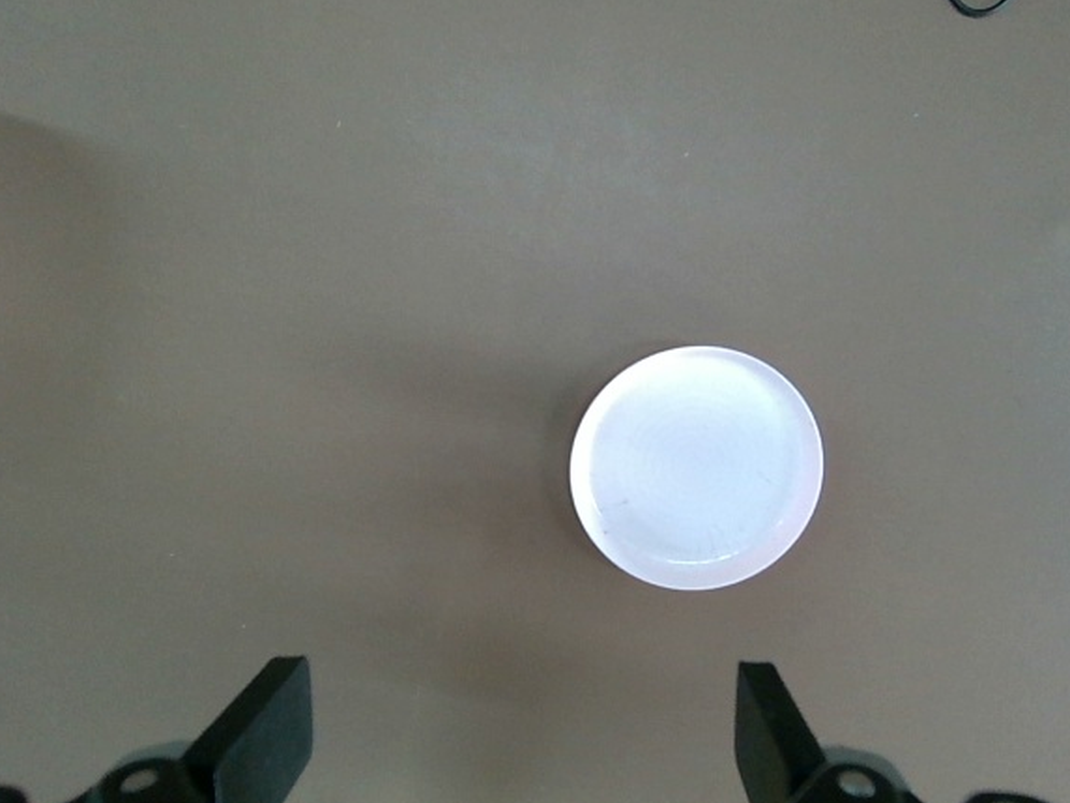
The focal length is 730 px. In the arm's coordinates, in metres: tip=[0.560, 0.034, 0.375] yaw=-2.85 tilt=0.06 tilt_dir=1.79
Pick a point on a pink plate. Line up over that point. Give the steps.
Pink plate: pixel (698, 463)
Spot straight below the gripper: (561, 404)
Error right in the image ≈ 0.101 m
Error up in the image ≈ -0.045 m
Image right, in the arm's axes = (cos(yaw), sin(yaw)) = (cos(-2.85), sin(-2.85)) = (-0.958, -0.287)
Image up, in the arm's axes = (-sin(yaw), cos(yaw)) = (0.287, -0.958)
Move = error right × image right + error up × image up = 0.101 × (-0.958, -0.287) + (-0.045) × (0.287, -0.958) = (-0.110, 0.014) m
Target = tip + move = (0.560, 0.034) + (-0.110, 0.014) = (0.450, 0.048) m
Length of the move = √((-0.110)² + 0.014²) = 0.111 m
Lined up already (within 0.02 m)? 0.111 ≥ 0.02, so no
